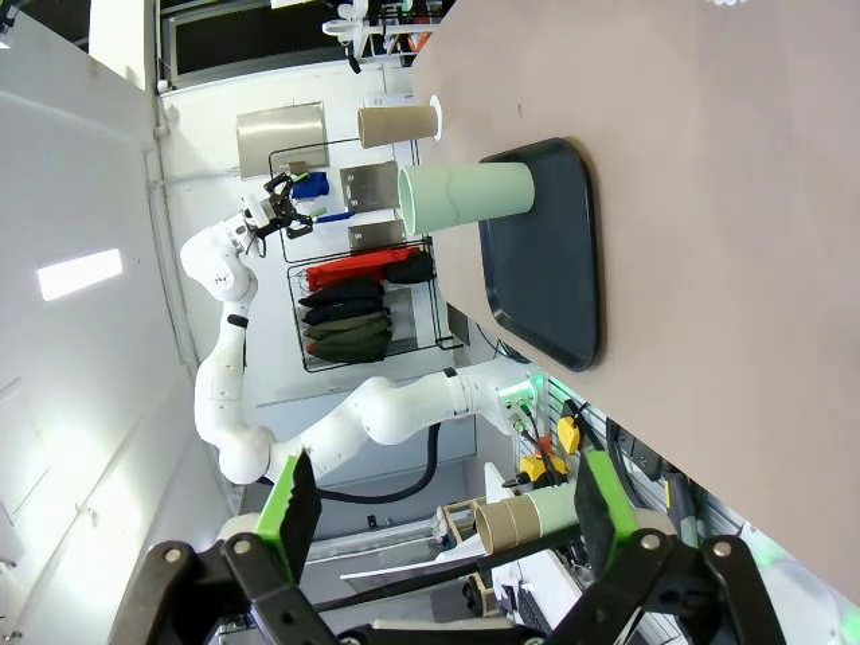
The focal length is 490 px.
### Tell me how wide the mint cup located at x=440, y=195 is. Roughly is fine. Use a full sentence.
The mint cup located at x=440, y=195 measures 7 centimeters across.

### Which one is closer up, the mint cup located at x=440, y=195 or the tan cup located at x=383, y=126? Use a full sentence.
Between the mint cup located at x=440, y=195 and the tan cup located at x=383, y=126, the one closer to the camera is the mint cup.

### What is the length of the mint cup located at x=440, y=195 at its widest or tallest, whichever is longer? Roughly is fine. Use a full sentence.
The maximum extent of the mint cup located at x=440, y=195 is roughly 17 centimeters.

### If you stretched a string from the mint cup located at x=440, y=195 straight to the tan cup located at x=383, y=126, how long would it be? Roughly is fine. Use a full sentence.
Measured point to point, the mint cup located at x=440, y=195 and the tan cup located at x=383, y=126 are 45 centimeters apart.

